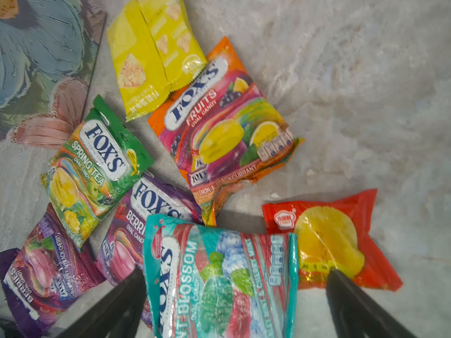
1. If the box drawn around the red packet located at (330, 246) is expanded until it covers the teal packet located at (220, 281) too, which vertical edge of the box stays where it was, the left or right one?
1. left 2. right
2
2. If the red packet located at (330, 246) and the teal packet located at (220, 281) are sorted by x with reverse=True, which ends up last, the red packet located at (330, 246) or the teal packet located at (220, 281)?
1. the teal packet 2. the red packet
1
